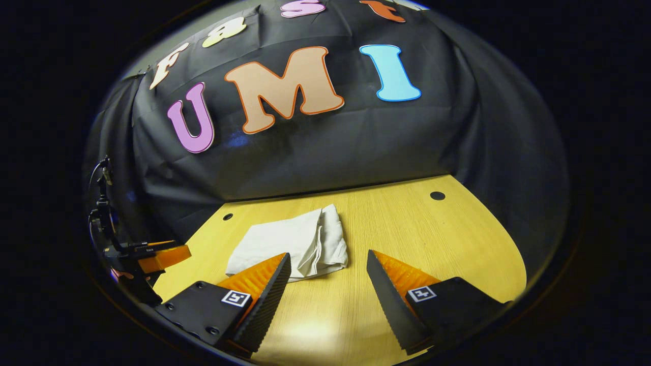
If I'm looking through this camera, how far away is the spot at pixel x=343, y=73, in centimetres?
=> 39.7 cm
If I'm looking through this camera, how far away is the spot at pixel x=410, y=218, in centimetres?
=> 45.1 cm
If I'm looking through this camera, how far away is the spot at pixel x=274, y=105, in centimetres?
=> 47.3 cm
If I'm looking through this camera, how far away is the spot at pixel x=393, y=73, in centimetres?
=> 37.6 cm
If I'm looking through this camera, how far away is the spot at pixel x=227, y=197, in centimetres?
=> 72.3 cm
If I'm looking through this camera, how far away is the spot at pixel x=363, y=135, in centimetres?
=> 52.9 cm
